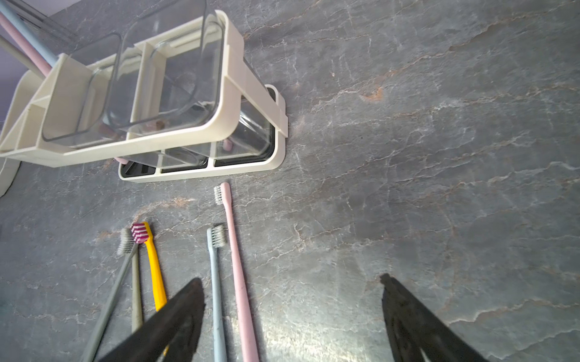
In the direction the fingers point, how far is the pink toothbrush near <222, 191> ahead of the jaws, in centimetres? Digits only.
12.4
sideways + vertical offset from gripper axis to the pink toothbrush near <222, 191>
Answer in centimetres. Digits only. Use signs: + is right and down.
(-7.5, 2.3)
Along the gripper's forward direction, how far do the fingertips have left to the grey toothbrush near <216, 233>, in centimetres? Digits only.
10.2
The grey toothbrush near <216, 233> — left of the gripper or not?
yes
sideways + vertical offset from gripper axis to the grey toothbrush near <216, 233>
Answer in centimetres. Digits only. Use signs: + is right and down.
(-8.0, 5.6)
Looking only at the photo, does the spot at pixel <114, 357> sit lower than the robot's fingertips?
yes
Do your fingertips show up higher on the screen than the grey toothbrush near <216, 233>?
no
